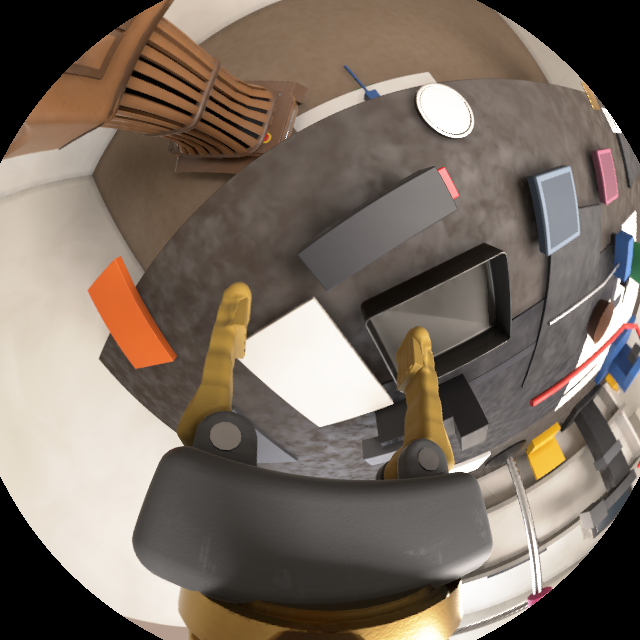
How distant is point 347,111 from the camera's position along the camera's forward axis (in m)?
0.182

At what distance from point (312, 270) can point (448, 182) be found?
0.192m

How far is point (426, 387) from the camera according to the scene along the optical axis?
91mm

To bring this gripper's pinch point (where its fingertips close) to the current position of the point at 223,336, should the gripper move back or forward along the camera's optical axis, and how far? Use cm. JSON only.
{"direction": "back", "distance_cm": 5.0}

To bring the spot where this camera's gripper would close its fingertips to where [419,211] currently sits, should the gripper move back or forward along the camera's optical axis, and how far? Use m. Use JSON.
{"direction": "forward", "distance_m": 0.050}

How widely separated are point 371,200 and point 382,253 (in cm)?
5.9

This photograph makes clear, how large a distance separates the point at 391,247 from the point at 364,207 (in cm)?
5.1

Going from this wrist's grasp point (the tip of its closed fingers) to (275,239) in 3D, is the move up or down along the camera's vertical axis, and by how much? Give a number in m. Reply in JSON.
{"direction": "up", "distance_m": 0.115}

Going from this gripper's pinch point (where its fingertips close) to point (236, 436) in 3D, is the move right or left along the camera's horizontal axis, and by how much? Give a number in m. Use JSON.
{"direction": "left", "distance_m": 0.029}

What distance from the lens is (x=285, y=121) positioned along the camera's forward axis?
0.534 m

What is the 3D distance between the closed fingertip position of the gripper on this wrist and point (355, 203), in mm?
198

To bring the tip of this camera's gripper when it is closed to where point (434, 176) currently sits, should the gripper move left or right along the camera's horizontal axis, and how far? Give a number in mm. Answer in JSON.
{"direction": "right", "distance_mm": 111}

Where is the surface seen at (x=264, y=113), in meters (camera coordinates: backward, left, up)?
(-0.502, 0.201, 0.749)

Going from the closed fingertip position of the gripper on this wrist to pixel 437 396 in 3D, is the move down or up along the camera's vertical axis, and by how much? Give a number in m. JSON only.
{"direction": "down", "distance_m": 0.034}

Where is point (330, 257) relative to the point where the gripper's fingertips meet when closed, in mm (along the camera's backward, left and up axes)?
(-83, -5, 67)

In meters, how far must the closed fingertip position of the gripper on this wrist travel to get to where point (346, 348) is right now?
0.224

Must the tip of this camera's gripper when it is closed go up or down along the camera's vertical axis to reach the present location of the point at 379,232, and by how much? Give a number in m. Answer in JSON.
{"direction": "up", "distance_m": 0.091}

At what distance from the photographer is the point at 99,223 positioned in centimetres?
74.5

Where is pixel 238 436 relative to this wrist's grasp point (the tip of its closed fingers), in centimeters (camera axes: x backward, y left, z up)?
(8.6, 2.9, -3.0)

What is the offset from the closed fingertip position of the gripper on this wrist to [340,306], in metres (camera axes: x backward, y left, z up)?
(-0.197, -0.026, 0.023)
